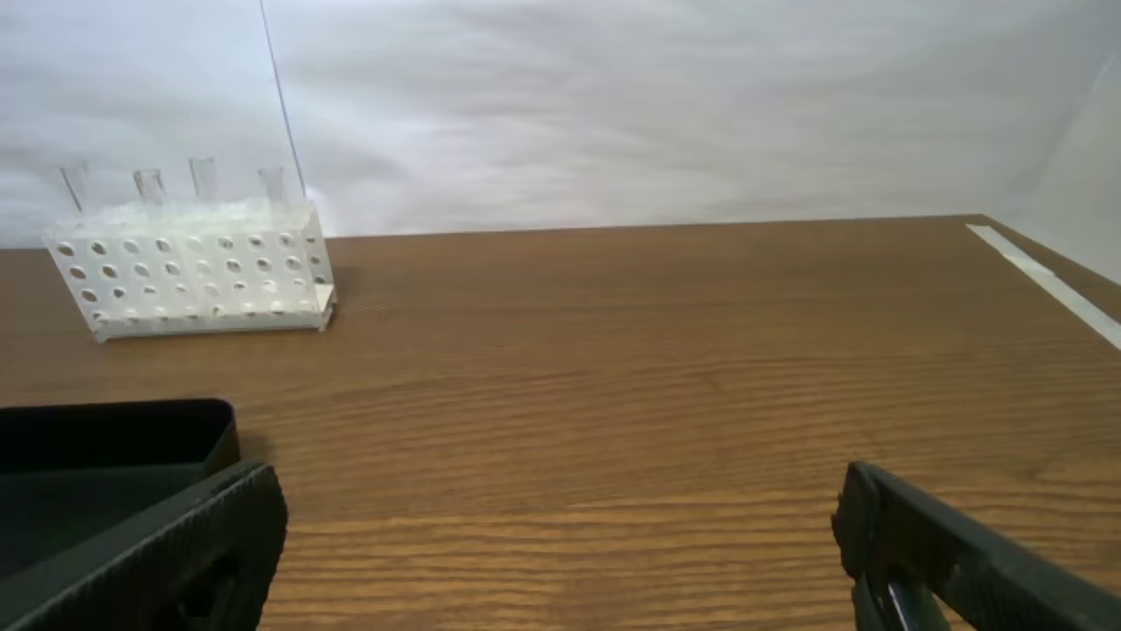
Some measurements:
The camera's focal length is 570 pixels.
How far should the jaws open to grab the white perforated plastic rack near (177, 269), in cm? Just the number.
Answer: 10.1
